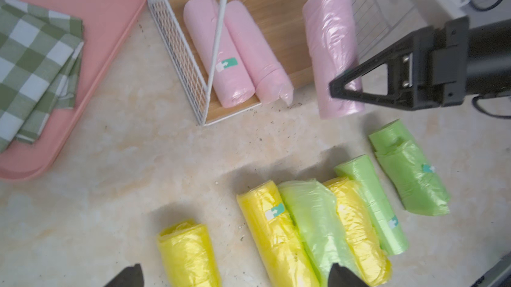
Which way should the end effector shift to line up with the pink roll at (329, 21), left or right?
Right.

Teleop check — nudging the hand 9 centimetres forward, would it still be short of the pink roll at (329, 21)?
Yes.

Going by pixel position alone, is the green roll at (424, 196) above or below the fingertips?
Above.

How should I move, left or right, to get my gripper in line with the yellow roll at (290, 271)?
Right.

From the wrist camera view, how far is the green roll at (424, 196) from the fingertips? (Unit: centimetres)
35.1 centimetres.

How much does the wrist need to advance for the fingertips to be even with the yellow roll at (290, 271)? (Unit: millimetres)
87 millimetres.

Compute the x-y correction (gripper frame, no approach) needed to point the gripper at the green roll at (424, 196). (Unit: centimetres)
Right 28.6 centimetres, down 9.4 centimetres.

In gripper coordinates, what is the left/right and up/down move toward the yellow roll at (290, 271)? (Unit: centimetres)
Right 6.7 centimetres, down 11.9 centimetres.

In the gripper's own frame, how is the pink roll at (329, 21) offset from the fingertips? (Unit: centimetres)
Right 10.6 centimetres, up 11.1 centimetres, forward 19.4 centimetres.

